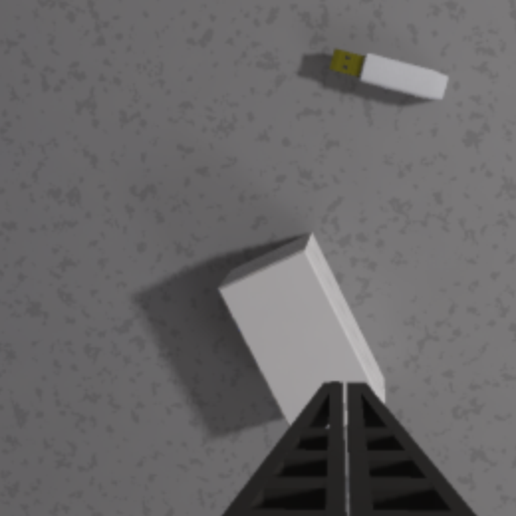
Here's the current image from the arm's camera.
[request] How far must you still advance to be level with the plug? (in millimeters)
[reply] Approximately 105 mm.
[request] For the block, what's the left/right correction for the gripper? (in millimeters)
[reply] 16 mm to the left.
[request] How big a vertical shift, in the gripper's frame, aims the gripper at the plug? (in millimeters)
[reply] 76 mm up.
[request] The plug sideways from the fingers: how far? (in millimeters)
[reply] 18 mm to the right.
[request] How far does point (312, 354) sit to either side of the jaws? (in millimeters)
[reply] 11 mm to the left.
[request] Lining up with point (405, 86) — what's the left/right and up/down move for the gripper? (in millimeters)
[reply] 24 mm to the right; 72 mm up.
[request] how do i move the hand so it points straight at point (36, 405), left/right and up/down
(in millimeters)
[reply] 133 mm to the left; 66 mm down.
